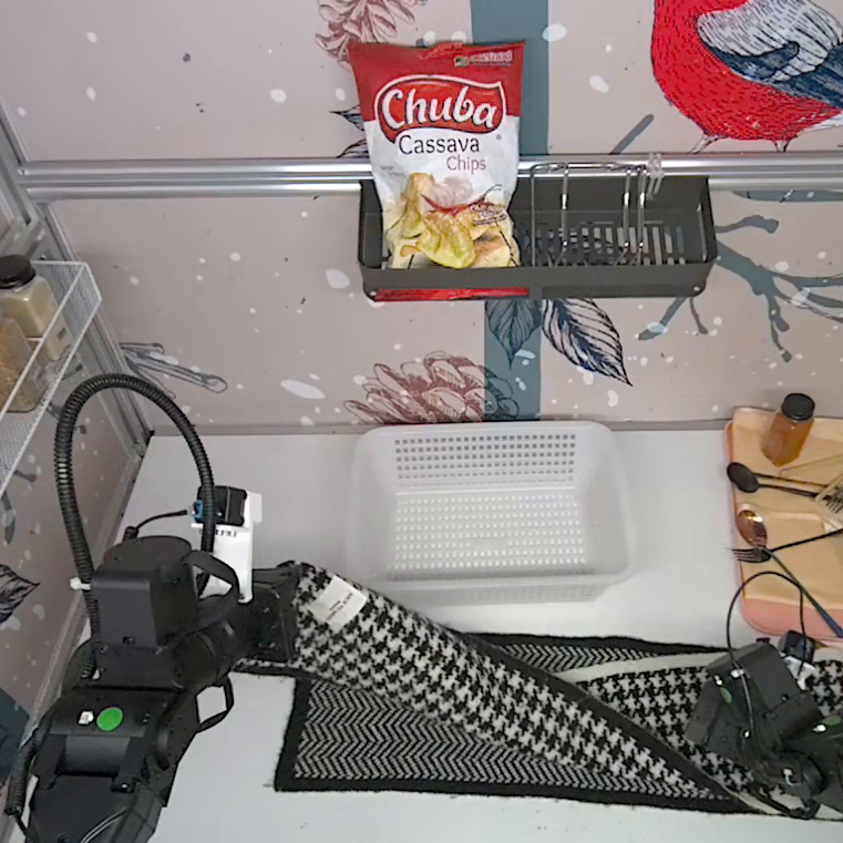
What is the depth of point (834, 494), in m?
1.130
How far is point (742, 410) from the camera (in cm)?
122.4
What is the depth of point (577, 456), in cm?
111.3
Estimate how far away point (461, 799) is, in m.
0.873
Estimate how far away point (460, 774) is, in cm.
88.5
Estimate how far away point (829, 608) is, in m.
1.016
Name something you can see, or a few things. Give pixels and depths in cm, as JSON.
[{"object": "amber bottle on tray", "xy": [785, 435], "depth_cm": 114.6}, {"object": "copper spoon on tray", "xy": [749, 524], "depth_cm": 108.1}, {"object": "black spoon on tray", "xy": [740, 476], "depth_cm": 115.0}]
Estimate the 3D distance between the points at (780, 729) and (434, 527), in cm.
54.9
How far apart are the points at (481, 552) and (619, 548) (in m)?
0.201
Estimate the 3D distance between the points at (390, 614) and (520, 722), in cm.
18.9
